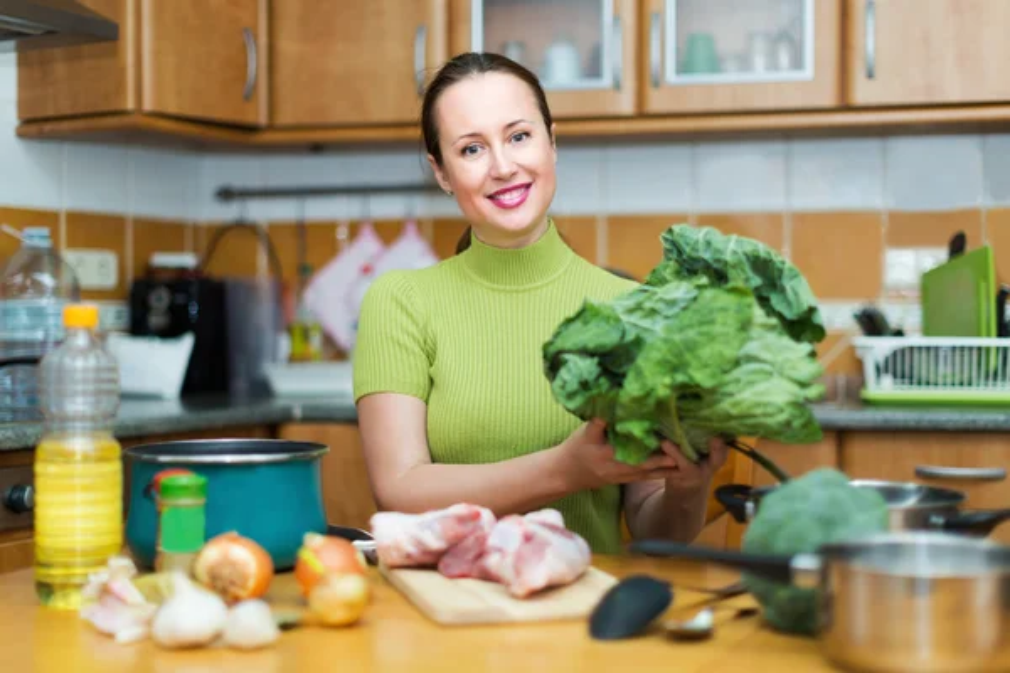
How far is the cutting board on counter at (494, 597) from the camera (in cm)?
104.5
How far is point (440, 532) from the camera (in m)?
1.15
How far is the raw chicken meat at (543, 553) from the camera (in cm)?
108.0
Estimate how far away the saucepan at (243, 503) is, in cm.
113.6
